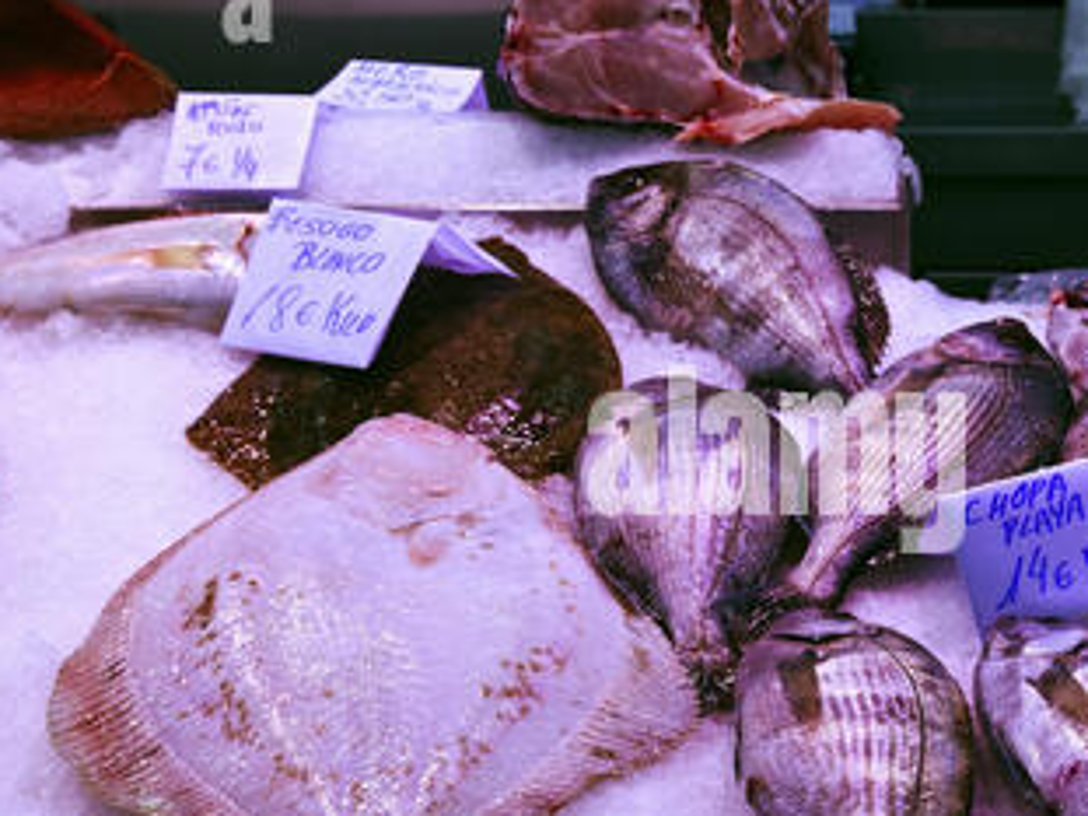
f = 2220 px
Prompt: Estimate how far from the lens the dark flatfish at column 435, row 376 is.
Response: About 1.54 m.

